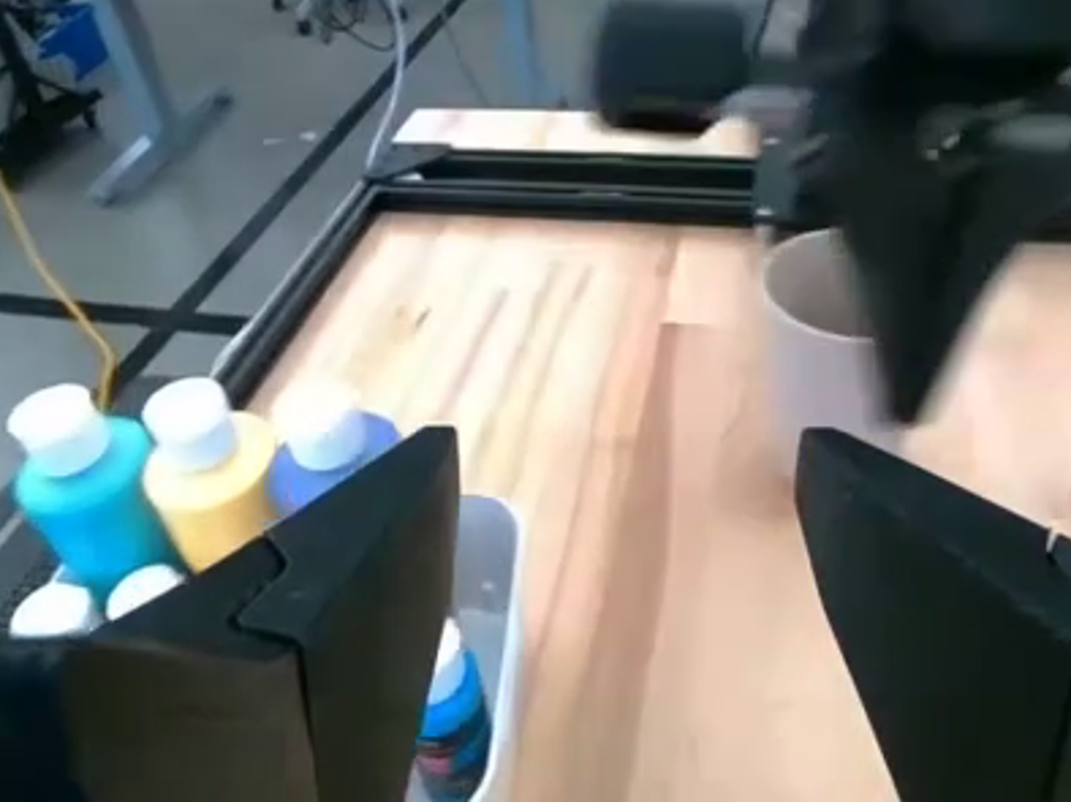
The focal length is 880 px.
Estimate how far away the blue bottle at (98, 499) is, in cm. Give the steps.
True span ≈ 7.3 cm
Endpoints: (40, 393), (136, 567)
Apparent span = √((136 − 40)² + (567 − 393)²) = 199 px
Distance = focal length × true span / apparent span = 880 × 7.3 / 199 = 32.3 cm
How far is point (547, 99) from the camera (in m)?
2.782
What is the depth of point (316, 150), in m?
2.648
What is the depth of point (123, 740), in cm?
4.0
